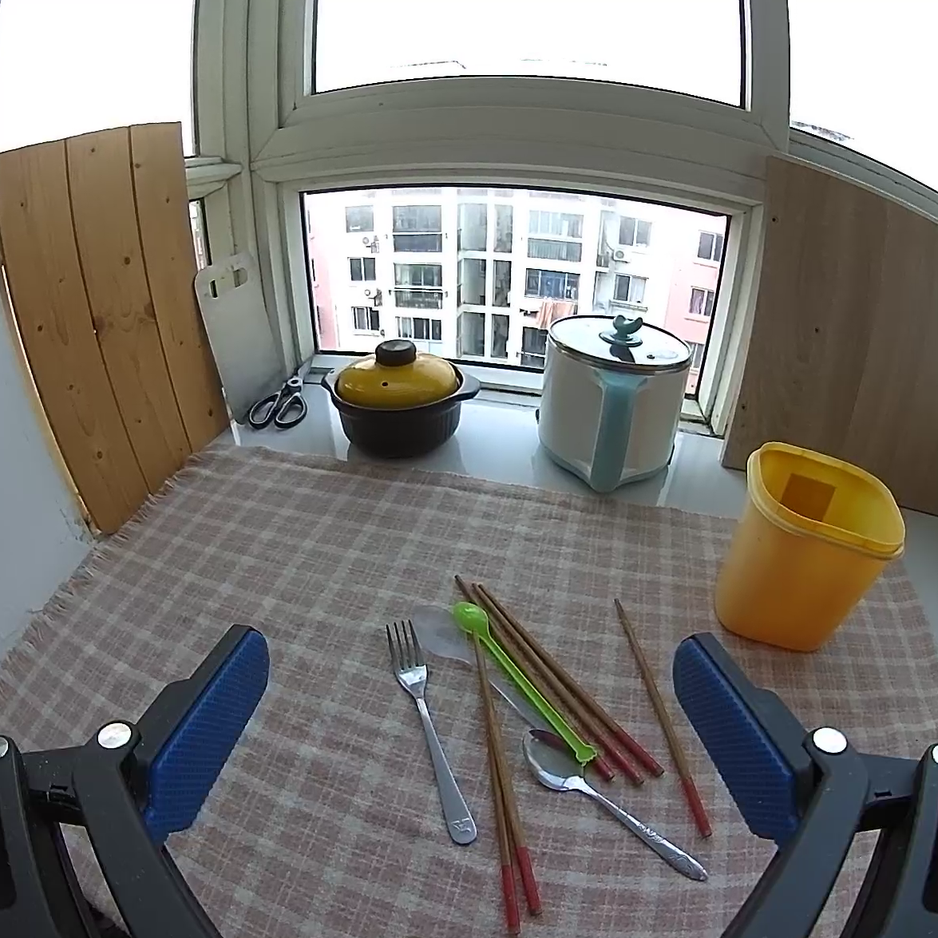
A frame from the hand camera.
The yellow lid @ column 394, row 377: how long? (Unit: cm) No need to be exact.
Answer:
14
dist the fork @ column 408, row 661 to the metal spoon @ column 554, row 769? (Unit: cm) No need to be exact.
Answer:
14
Which one is more distant from the lens: the green spoon @ column 470, row 618 or the metal spoon @ column 554, row 769?
Answer:
green spoon
